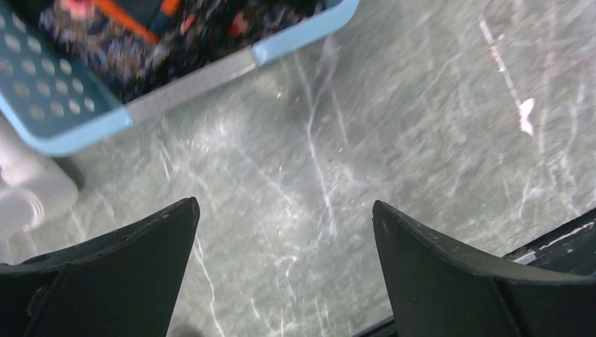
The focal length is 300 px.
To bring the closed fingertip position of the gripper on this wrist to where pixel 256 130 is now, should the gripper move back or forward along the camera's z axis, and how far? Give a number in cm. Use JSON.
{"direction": "forward", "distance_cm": 11.3}

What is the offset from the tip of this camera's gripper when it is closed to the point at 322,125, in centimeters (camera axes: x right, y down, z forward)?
(2.8, -5.6, 11.2)

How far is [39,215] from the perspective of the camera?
0.727ft

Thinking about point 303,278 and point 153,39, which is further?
point 303,278

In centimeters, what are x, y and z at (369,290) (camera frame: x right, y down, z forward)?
(7.5, 12.4, 31.3)

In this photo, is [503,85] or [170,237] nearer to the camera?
[170,237]

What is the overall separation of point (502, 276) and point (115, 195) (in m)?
0.301

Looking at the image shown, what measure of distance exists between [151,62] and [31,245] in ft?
0.783

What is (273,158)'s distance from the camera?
269mm

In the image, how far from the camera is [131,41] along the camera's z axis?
18.6 centimetres

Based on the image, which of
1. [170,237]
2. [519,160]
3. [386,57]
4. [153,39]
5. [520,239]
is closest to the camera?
[170,237]

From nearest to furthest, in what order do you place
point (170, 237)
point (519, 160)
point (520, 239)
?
point (170, 237), point (519, 160), point (520, 239)

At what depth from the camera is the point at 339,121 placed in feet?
0.855

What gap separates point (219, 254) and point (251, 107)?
0.147m

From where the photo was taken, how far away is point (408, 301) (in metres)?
0.102

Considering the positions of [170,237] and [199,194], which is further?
[199,194]

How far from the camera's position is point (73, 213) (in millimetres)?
282

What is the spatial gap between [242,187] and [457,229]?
0.691 ft

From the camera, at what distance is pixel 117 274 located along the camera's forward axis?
0.083 metres

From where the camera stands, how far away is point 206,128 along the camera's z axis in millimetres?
261

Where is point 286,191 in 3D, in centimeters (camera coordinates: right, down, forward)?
(-1.0, 1.9, 27.9)

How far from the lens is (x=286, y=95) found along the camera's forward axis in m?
0.253

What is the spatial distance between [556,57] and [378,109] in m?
0.150

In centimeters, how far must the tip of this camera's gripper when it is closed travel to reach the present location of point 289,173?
12.6

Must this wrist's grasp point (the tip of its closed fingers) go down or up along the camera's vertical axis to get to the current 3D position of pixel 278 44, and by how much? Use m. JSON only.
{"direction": "up", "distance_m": 0.084}

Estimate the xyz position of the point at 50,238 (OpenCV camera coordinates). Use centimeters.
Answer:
(-23.8, 6.6, 28.9)

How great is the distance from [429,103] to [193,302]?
30.0 cm
